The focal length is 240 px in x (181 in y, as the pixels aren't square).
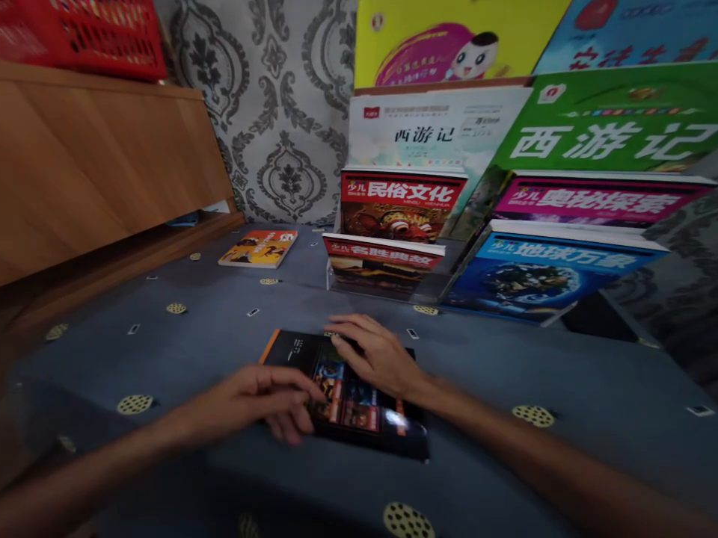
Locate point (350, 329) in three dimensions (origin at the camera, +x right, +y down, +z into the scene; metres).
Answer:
(-0.014, 0.098, 0.293)

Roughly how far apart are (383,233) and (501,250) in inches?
5.95

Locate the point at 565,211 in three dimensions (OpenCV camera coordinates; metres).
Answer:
(0.227, -0.086, 0.317)

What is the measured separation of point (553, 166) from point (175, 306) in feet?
2.00

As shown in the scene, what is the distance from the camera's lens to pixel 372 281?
17.23 inches

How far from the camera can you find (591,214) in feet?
1.04

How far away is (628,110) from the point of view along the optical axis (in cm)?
26.2

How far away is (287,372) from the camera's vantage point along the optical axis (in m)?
0.23

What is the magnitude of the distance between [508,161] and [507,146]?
2.4cm

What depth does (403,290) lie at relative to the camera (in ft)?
1.46

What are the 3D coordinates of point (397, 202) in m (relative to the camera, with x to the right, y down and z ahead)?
(0.047, -0.118, 0.330)

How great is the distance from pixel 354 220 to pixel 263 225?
51.2cm

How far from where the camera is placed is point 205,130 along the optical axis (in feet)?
1.77

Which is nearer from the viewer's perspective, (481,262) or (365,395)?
(365,395)

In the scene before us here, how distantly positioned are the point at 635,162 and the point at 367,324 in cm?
35.7

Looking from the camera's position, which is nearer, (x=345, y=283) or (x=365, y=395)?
(x=365, y=395)

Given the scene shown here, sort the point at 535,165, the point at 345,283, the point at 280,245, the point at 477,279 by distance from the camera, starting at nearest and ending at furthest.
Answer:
1. the point at 535,165
2. the point at 477,279
3. the point at 345,283
4. the point at 280,245

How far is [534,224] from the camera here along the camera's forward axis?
32.6 cm

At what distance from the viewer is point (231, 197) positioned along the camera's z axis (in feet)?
2.29

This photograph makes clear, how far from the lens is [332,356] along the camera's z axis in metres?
0.33

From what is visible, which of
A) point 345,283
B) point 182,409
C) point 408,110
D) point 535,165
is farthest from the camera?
point 345,283

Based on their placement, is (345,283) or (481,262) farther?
(345,283)

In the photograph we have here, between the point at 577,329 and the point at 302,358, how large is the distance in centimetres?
43.2
